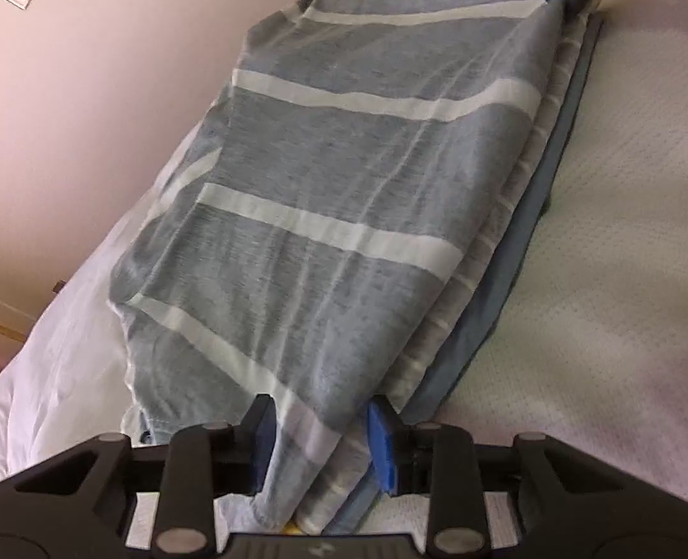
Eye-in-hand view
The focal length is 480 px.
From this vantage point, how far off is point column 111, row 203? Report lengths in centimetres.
153.8 centimeters

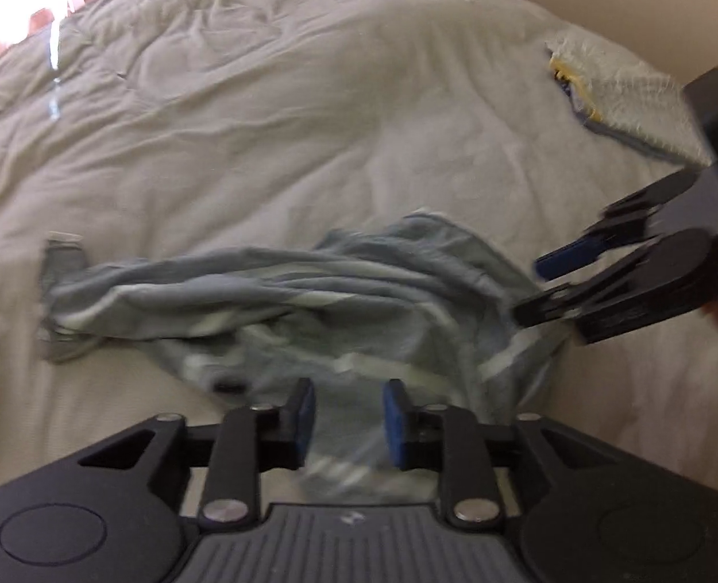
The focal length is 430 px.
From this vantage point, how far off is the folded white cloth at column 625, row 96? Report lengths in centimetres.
53.5 centimeters

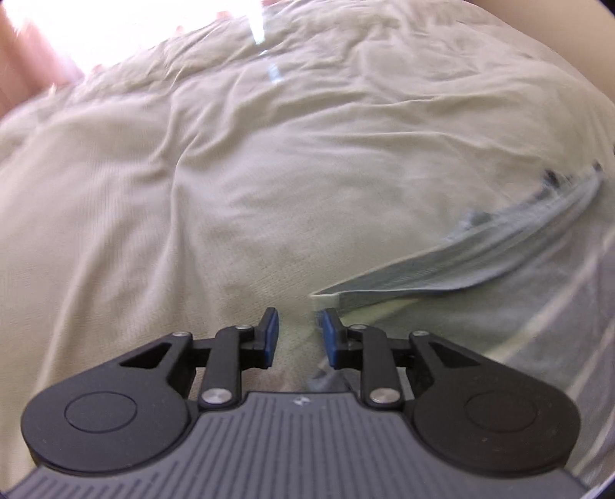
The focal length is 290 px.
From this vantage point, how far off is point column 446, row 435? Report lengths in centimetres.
4.0 centimeters

